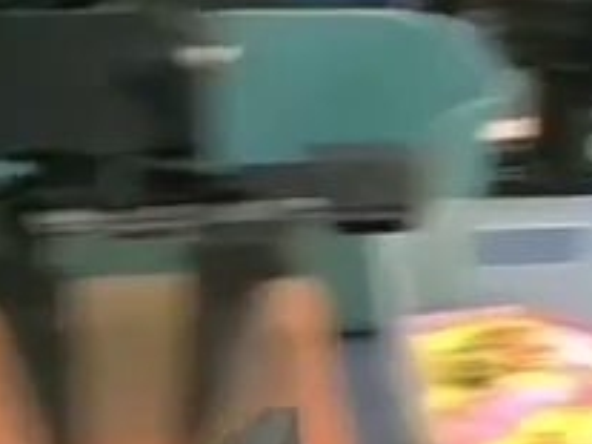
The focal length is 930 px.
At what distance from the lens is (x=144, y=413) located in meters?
0.366

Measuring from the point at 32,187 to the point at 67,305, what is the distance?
0.039 metres

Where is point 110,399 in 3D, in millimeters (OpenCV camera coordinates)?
(-71, 69, 365)

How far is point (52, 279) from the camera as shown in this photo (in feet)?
0.925

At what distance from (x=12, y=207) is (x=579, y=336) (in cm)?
23.6

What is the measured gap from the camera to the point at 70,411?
0.919ft

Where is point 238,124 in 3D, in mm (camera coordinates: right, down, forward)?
(-32, -56, 553)

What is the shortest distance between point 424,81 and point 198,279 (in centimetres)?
29.2

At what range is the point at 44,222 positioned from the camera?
279 millimetres

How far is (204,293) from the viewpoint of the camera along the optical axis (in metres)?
0.271

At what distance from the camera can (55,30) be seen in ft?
0.728

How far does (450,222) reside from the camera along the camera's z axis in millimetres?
390

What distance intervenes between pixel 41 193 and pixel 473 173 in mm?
203

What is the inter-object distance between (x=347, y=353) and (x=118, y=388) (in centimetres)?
11.4

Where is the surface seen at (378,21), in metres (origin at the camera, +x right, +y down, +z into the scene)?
(0.048, -0.112, 0.530)

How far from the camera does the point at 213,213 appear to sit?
0.274m

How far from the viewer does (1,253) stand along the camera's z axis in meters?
0.268
